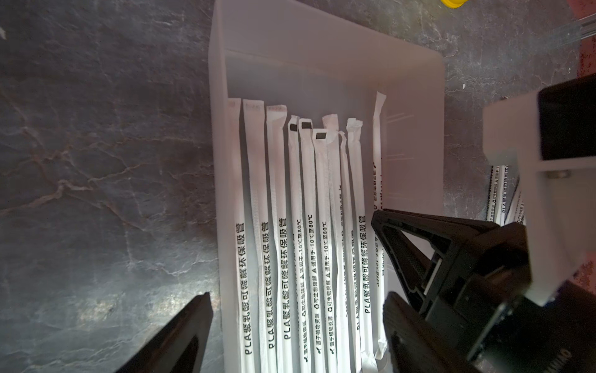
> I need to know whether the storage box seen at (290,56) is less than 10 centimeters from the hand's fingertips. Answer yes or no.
no
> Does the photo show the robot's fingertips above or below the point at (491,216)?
below
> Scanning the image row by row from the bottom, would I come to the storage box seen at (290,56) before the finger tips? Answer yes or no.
no
